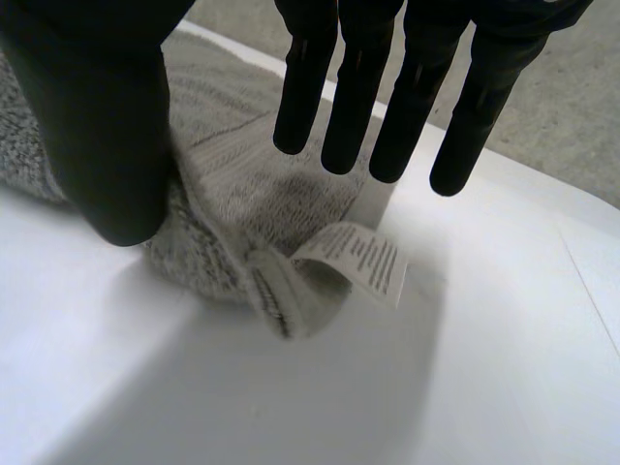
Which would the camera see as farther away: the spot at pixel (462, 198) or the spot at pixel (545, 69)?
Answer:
the spot at pixel (545, 69)
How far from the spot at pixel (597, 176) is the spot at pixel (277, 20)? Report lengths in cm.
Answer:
46.9cm
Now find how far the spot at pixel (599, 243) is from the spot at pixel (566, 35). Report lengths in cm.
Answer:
23.8cm
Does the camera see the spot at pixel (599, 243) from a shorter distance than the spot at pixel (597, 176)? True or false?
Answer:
true
